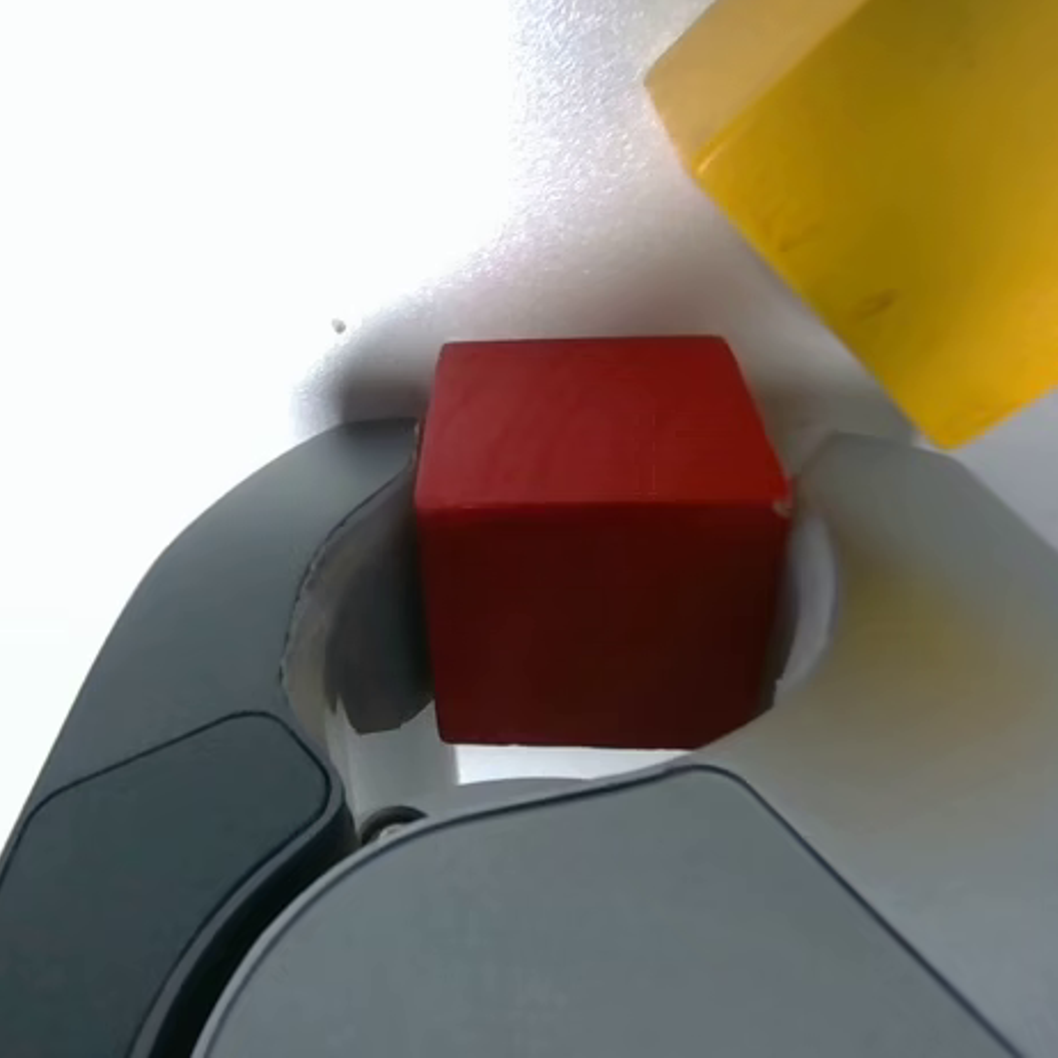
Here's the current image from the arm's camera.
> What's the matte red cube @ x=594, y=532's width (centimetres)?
4.0 cm
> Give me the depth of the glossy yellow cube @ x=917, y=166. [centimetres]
7.1 cm
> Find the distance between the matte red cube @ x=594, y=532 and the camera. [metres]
0.096 m
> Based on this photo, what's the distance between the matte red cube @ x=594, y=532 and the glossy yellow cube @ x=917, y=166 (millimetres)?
45 mm
